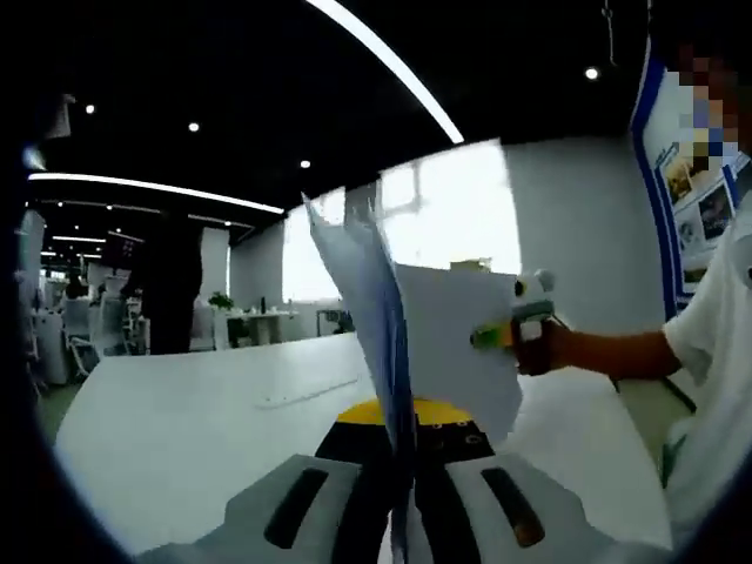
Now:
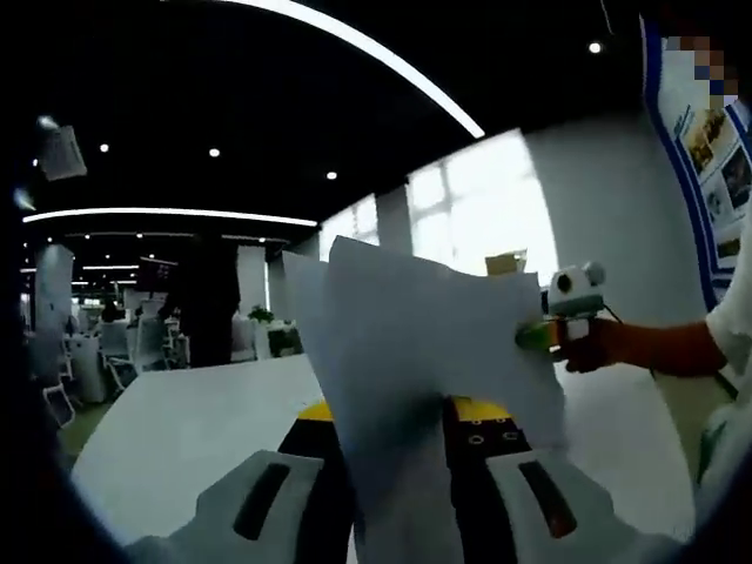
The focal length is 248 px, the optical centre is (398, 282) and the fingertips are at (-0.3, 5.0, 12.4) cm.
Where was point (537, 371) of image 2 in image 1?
[494, 372]
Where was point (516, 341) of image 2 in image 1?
[471, 340]
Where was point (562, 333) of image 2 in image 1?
[516, 334]
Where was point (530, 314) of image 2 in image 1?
[503, 318]
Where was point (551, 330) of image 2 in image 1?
[506, 331]
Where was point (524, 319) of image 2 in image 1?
[489, 319]
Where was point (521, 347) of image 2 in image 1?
[475, 346]
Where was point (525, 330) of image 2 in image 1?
[481, 330]
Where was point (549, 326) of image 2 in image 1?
[503, 326]
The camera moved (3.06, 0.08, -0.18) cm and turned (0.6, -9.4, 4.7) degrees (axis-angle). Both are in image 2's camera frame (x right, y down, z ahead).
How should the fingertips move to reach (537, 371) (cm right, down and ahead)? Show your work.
Same point in image 1: (494, 372)
Lens distortion: too large to triangulate
Estimated depth ≈ 23.9 cm
Right of the camera ≈ 15.9 cm
Down from the camera ≈ 10.2 cm
From the fingertips = (right, down, depth) - fingertips = (15.9, 10.2, 23.9) - (-0.3, 5.0, 12.4) = (16.2, 5.2, 11.5) cm
Would closing now pinch that exact spot? no
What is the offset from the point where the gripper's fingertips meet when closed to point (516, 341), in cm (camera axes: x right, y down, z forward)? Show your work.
Same point in image 1: (471, 340)
Lens distortion: too large to triangulate
Estimated depth ≈ 23.2 cm
Right of the camera ≈ 12.2 cm
Down from the camera ≈ 6.1 cm
From the fingertips = (right, down, depth) - fingertips = (12.2, 6.1, 23.2) - (-0.3, 5.0, 12.4) = (12.5, 1.1, 10.8) cm
Would closing now pinch that exact spot? no
